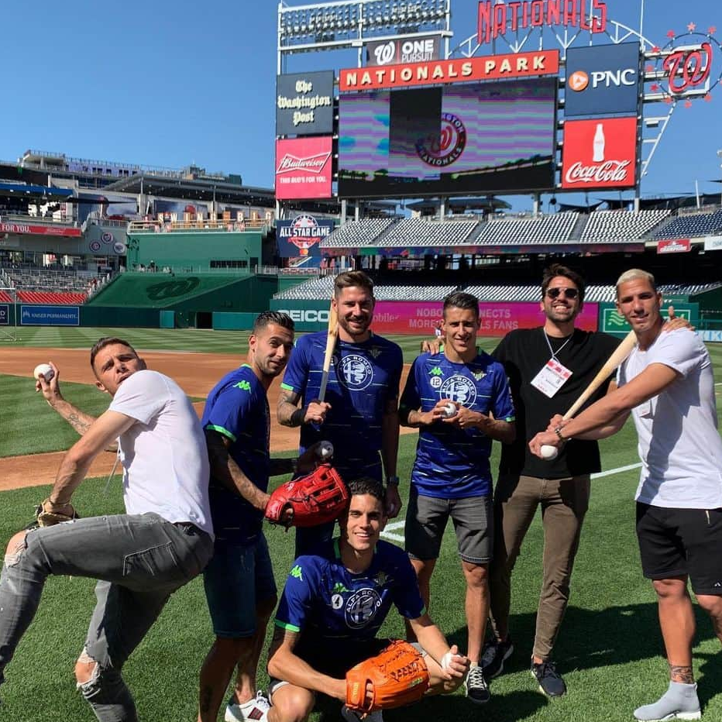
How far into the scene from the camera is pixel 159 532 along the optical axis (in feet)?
9.18

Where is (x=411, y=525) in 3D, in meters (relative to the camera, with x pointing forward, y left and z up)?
(4.22, -0.29, -0.94)

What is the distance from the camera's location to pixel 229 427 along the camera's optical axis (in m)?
3.28

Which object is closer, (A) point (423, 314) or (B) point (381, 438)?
(B) point (381, 438)

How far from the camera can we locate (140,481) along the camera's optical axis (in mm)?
2905

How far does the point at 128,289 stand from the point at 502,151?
30756mm

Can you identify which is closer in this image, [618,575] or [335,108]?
[618,575]

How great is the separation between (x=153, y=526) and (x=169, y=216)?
243 ft

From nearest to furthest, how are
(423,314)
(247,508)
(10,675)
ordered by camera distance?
(247,508)
(10,675)
(423,314)

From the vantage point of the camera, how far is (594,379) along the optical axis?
416cm

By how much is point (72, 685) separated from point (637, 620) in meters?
3.62

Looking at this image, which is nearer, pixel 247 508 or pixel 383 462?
pixel 247 508

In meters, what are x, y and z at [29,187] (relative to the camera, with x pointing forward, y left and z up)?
(77.24, 34.53, 18.07)

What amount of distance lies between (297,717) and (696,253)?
171 feet

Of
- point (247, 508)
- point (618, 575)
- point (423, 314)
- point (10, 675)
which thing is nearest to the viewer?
point (247, 508)

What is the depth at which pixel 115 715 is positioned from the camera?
9.59 ft

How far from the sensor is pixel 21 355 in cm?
2654

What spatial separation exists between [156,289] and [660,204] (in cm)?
4352

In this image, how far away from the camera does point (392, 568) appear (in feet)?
11.2

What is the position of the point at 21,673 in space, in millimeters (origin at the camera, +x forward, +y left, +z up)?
(4049, 1880, -1730)

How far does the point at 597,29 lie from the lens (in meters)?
46.6

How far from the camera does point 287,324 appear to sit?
11.9 feet

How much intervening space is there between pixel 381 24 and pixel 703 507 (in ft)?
185
